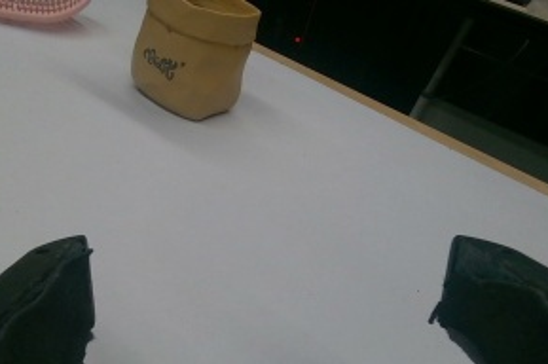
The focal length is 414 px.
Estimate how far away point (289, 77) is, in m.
0.437
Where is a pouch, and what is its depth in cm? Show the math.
Location: (194, 58)
Endpoints: (138, 38), (244, 68)
Apparent size = sqrt((244 - 138)^2 + (68 - 38)^2) = 110 px
Actual size: about 7.8 cm
Depth = focal length * actual size / apparent size = 414 * 7.8 / 110 = 29.4 cm
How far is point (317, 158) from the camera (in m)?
0.308
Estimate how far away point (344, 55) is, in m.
1.649
